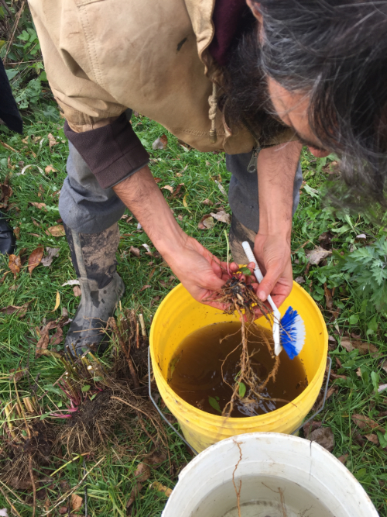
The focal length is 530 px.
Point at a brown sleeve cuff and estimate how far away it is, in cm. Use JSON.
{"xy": [110, 150], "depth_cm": 86.5}
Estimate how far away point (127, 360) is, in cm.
109.7
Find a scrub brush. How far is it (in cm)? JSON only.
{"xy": [287, 323], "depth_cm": 96.7}
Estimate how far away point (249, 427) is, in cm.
81.6
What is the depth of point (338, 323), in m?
1.19
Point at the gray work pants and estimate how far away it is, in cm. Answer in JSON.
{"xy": [110, 208], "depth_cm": 107.9}
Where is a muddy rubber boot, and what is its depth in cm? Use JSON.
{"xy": [94, 288], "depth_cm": 122.3}
